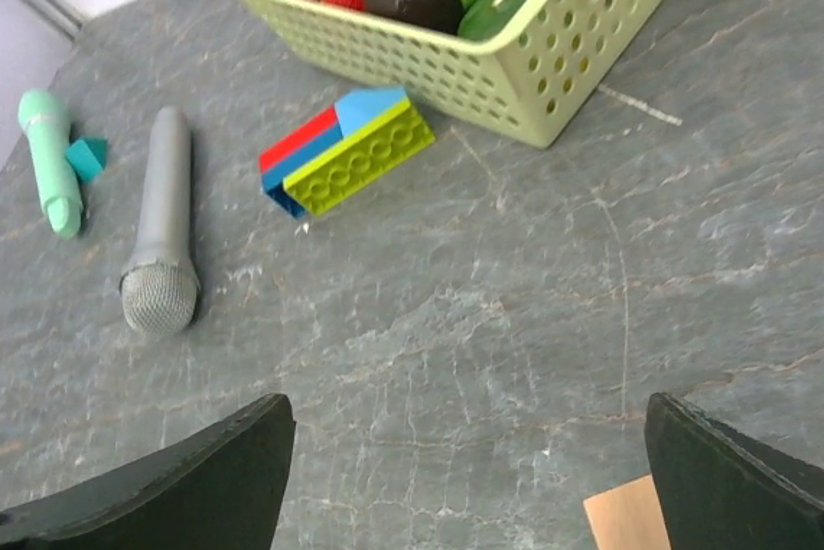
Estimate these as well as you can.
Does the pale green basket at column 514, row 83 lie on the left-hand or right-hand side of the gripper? right
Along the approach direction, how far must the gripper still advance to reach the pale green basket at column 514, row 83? approximately 200 millimetres
